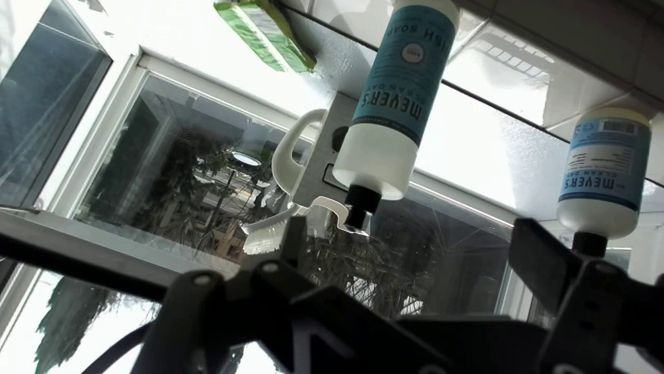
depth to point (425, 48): 31.9cm
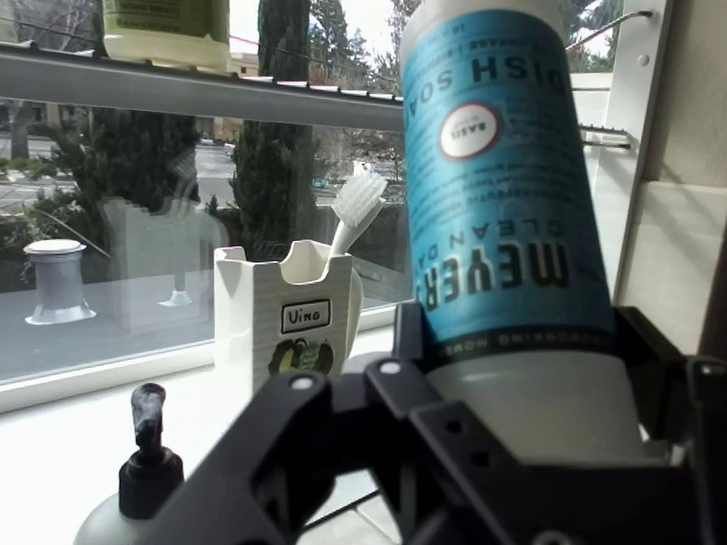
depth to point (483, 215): 14.5cm
